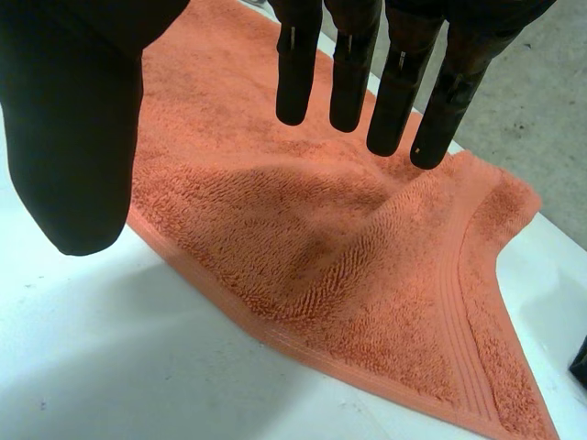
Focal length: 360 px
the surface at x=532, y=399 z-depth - 0.206 m
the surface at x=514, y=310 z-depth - 0.282 m
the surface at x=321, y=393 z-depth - 0.152 m
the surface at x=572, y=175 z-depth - 0.526 m
